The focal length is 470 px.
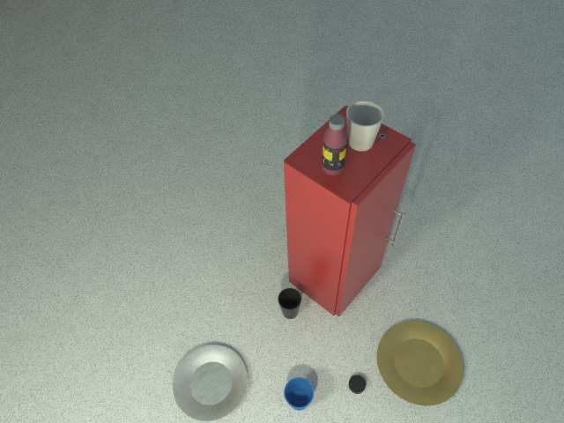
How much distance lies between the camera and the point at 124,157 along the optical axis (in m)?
1.813

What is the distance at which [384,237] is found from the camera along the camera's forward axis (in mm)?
1301

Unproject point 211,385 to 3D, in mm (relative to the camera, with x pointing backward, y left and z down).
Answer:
(-1298, 197, 484)

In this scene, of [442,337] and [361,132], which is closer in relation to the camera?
[361,132]

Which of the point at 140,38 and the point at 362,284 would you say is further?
the point at 140,38

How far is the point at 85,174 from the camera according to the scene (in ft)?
5.806

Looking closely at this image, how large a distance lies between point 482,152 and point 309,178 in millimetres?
1062

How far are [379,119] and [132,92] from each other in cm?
138.5

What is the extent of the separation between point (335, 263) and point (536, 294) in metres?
0.704

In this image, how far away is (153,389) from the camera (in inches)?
51.22

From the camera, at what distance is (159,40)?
2250mm

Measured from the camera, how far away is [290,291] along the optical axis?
54.01 inches

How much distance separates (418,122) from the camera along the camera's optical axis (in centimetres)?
187.1

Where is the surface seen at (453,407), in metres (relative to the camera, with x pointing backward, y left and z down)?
(-1.247, -0.458, 0.524)

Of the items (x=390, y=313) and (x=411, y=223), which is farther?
(x=411, y=223)

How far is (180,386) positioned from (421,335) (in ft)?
2.301

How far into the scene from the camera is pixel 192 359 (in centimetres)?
133.2
